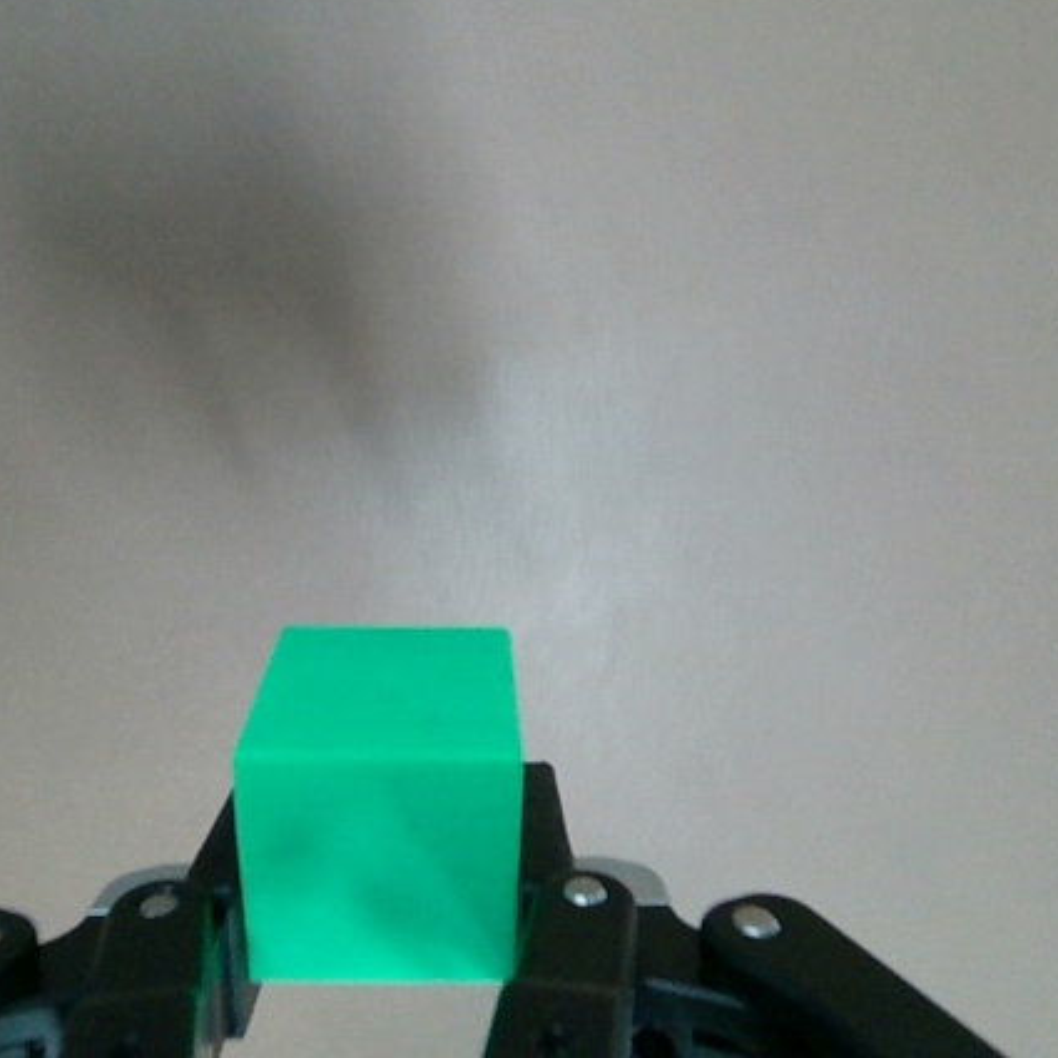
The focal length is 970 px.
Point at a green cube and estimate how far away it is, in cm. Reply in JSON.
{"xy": [379, 765], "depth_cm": 11.2}
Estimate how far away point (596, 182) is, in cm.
29.7
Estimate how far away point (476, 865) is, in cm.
11.4
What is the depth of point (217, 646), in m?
0.32
